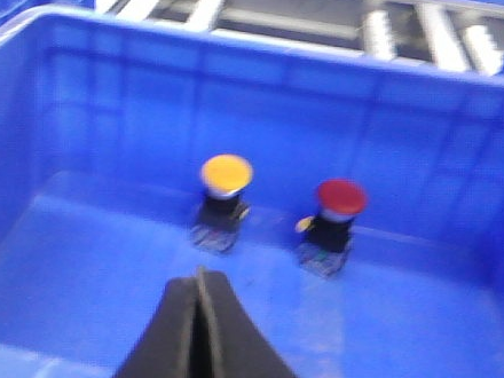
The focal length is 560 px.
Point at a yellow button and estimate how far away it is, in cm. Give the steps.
Location: (227, 173)
Edges: (204, 163), (249, 181)
Span in the image = √((249 − 204)² + (181 − 163)²) = 48 px
True span ≈ 3.7 cm
Depth = focal length × true span ÷ span in the image = 560 × 3.7 ÷ 48 = 43.2 cm
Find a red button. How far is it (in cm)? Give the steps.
Location: (341, 196)
Edges: (319, 197), (365, 197)
Span in the image = 365 − 319 = 46 px
True span ≈ 3.5 cm
Depth = focal length × true span ÷ span in the image = 560 × 3.5 ÷ 46 = 42.6 cm
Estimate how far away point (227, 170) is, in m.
0.43
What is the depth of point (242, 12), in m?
1.04
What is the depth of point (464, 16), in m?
0.92
